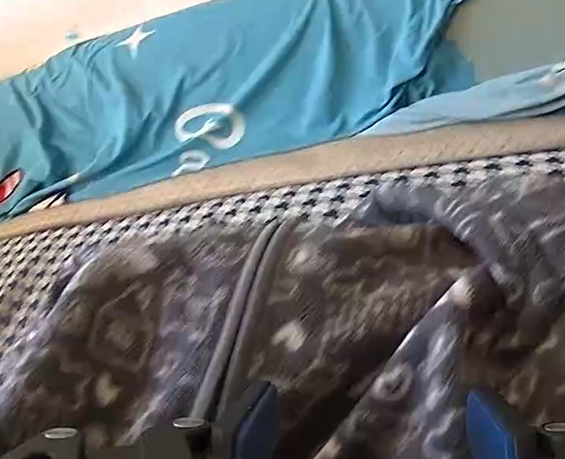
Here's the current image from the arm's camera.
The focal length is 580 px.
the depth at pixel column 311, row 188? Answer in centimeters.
Roughly 50.1 cm.
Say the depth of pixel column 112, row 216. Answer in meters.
Its depth is about 0.595 m.
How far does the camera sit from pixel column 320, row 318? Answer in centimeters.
Looks like 22.4 cm.
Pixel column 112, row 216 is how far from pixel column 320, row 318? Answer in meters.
0.421 m
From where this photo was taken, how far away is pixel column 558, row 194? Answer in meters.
I'd say 0.229 m.
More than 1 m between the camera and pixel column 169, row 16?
No.
